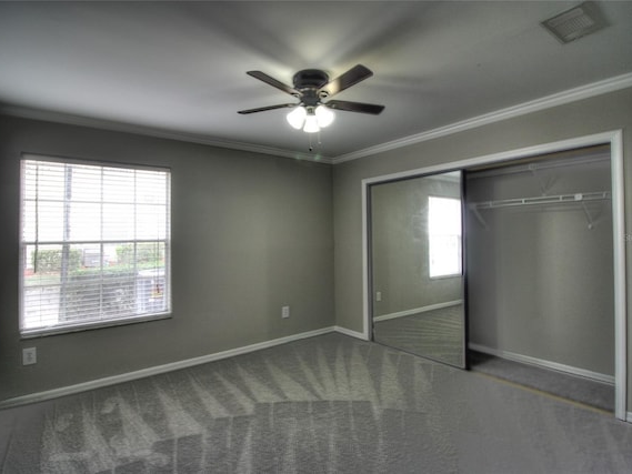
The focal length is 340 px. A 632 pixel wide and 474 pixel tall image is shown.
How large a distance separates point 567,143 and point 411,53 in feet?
5.30

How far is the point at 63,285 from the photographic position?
294 centimetres

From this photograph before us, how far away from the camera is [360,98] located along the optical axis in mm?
2730

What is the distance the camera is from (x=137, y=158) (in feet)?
10.9

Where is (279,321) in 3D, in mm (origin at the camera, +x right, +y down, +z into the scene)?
(-467, 1068, 4310)

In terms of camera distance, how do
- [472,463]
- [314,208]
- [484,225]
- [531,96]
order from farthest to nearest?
[314,208], [484,225], [531,96], [472,463]

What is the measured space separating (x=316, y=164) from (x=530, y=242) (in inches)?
107

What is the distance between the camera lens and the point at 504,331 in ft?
12.6

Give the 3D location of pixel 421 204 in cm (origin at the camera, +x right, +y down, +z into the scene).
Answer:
(124, -38, 404)

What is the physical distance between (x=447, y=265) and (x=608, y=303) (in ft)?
4.58

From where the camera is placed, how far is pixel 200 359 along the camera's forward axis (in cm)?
367

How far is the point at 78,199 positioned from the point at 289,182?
2.32 meters

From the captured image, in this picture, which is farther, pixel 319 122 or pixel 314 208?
pixel 314 208

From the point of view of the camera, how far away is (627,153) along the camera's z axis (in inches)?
98.3

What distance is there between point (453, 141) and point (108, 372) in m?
4.03

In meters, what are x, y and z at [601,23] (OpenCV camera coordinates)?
(1.50, -1.12, 1.83)

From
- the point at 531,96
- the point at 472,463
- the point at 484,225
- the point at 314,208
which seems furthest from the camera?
the point at 314,208

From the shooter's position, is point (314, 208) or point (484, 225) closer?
point (484, 225)

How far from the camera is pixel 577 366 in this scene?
131 inches

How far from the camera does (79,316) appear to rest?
3014 mm

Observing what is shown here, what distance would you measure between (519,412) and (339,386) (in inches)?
55.1

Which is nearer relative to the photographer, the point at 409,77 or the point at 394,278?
the point at 409,77

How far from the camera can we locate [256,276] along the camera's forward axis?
13.5ft
